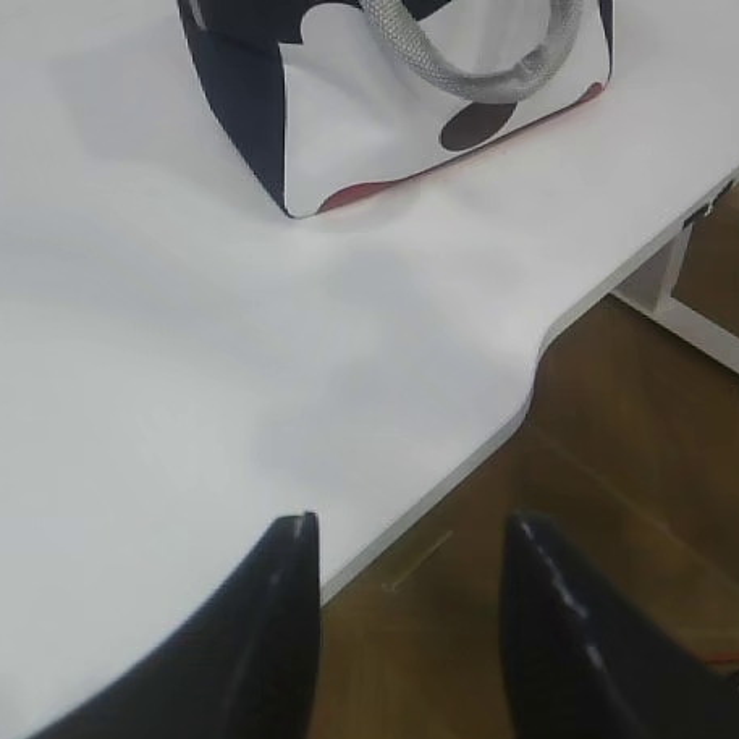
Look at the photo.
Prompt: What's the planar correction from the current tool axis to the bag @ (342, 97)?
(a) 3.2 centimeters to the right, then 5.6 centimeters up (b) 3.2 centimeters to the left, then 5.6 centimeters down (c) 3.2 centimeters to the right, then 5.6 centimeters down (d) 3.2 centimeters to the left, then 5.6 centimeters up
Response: (d) 3.2 centimeters to the left, then 5.6 centimeters up

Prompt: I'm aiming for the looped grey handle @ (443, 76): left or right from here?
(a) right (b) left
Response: (a) right

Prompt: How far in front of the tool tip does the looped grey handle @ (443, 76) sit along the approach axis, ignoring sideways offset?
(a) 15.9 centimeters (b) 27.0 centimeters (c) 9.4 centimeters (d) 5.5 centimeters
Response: (b) 27.0 centimeters

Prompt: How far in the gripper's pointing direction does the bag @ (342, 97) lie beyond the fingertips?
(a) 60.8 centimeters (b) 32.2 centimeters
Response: (b) 32.2 centimeters

